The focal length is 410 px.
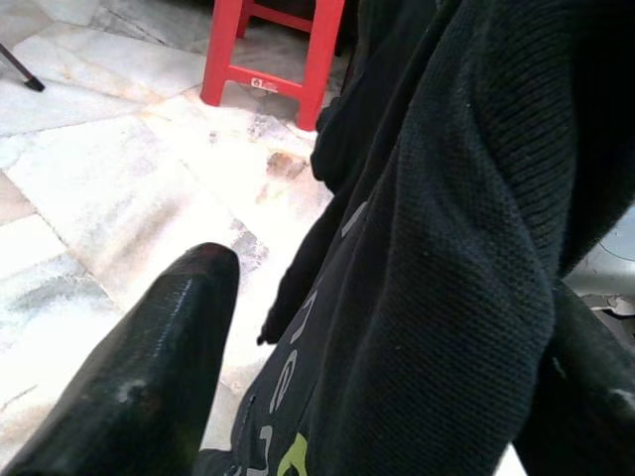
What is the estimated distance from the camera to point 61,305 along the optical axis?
739mm

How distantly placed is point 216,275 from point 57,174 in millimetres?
978

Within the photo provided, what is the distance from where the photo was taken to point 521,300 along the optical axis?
5.6 cm

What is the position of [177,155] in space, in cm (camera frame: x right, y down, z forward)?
(-35.5, -20.3, 98.2)

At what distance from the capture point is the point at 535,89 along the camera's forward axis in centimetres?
5.8

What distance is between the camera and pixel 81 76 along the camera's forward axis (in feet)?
3.36

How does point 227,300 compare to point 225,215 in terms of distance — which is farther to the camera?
point 225,215

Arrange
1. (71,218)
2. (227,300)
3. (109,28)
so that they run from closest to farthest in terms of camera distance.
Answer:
1. (227,300)
2. (71,218)
3. (109,28)

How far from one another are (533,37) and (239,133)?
1.08 metres

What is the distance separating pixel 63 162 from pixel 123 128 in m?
0.16

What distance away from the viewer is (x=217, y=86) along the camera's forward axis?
1.06 metres

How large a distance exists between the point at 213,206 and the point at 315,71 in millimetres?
433

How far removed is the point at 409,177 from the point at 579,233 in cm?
3.3

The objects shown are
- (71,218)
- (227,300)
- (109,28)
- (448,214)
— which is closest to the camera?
(448,214)

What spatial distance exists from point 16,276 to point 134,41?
0.75 m

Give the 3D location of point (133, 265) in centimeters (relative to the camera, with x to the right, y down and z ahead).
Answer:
(-38.3, 5.5, 81.5)

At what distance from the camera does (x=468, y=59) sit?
0.06 m

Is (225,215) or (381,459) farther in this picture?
(225,215)

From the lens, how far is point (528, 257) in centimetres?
5.6

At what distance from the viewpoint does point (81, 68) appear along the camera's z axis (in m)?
1.04

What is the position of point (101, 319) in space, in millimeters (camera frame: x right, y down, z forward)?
(-411, 152, 747)

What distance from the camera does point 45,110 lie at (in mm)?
944

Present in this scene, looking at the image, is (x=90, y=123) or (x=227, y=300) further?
(x=90, y=123)
